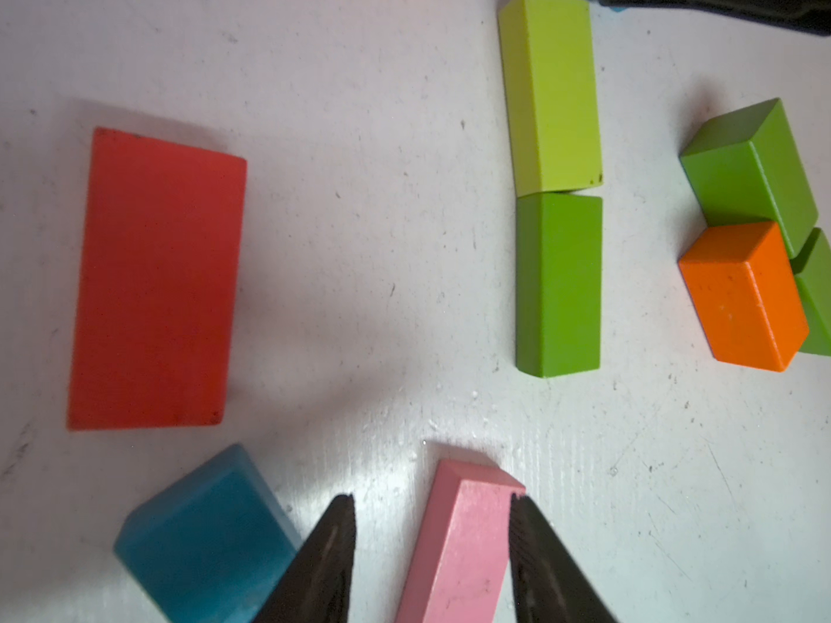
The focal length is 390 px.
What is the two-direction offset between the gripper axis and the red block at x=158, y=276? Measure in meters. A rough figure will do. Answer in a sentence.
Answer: The in-plane displacement from the gripper axis to the red block at x=158, y=276 amounts to 0.06 meters left and 0.05 meters up.
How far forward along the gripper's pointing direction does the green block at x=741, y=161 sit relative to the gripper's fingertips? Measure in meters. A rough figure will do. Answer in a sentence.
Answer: Along where the gripper points, the separation between its tips and the green block at x=741, y=161 is 0.11 meters.
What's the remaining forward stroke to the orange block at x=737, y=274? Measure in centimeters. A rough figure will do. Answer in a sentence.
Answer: To be level with the orange block at x=737, y=274, the gripper must still advance 9 centimeters.
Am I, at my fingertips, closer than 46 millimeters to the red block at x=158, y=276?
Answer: No.
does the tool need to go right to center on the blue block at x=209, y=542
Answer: No.
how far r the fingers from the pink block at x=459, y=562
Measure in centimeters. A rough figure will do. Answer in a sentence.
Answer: Measured from the fingertips, the pink block at x=459, y=562 is 4 centimeters away.
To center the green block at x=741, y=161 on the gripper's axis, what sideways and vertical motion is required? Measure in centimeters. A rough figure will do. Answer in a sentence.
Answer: To line the gripper up with the green block at x=741, y=161 in its own frame, it should move 13 centimeters right and 6 centimeters up.
